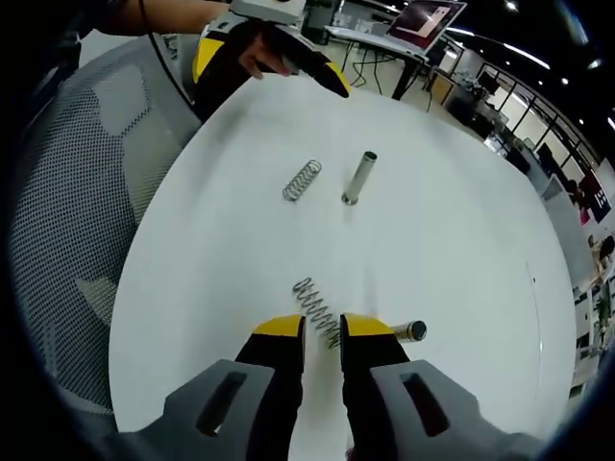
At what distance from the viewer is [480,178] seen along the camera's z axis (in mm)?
320

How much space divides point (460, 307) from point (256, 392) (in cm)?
19.9

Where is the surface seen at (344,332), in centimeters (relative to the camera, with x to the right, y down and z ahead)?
(1.4, 5.0, 8.6)

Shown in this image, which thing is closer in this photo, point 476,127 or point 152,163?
point 152,163

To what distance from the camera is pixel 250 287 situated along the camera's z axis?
0.443 feet

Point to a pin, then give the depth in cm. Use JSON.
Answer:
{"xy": [412, 331], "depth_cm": 8.3}

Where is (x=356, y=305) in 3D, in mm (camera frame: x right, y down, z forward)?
(31, 59, 142)

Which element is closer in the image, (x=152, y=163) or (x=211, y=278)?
(x=211, y=278)

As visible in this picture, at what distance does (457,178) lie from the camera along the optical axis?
0.929ft

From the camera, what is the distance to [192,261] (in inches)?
5.33

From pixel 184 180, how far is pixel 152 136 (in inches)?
3.24

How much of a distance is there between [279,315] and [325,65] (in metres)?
0.24

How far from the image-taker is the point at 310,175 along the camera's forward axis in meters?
0.20

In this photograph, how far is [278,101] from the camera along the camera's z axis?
299mm

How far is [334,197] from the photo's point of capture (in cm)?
19.7

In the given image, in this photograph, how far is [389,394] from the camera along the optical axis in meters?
0.04

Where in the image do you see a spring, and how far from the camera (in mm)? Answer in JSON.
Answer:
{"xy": [316, 305], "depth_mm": 137}

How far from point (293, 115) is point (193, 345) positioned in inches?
12.11
